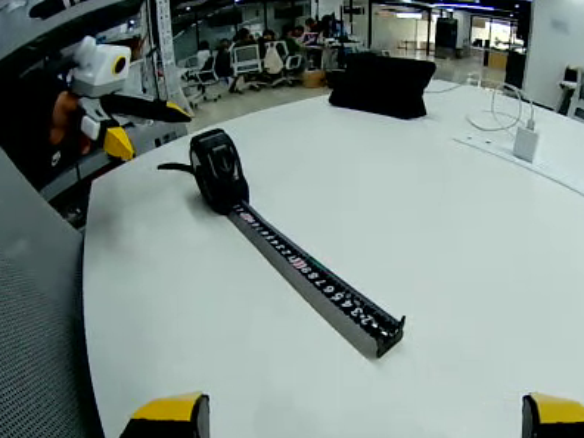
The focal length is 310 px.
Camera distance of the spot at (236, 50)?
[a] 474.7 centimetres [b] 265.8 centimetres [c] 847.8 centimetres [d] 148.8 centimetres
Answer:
[a]
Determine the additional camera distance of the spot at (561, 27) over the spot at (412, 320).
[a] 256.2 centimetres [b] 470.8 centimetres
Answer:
[a]
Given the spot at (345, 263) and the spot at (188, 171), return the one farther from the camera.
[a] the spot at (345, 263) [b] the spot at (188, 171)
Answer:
[b]
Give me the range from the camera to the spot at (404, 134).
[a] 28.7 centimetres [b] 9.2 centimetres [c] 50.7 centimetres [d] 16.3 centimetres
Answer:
[c]
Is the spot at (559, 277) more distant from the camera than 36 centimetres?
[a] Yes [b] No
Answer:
[b]
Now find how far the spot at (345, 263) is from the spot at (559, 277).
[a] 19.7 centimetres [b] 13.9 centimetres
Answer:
[a]
